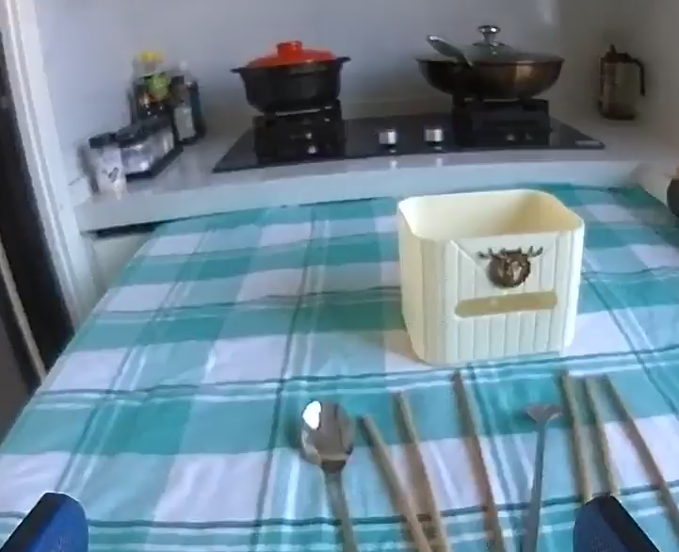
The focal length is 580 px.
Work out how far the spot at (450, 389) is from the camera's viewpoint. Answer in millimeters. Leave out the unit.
496
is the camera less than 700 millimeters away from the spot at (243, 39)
nope
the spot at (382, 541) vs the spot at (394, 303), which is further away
spot at (394, 303)
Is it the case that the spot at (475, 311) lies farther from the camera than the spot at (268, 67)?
nope
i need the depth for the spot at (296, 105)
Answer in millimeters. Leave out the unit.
1172
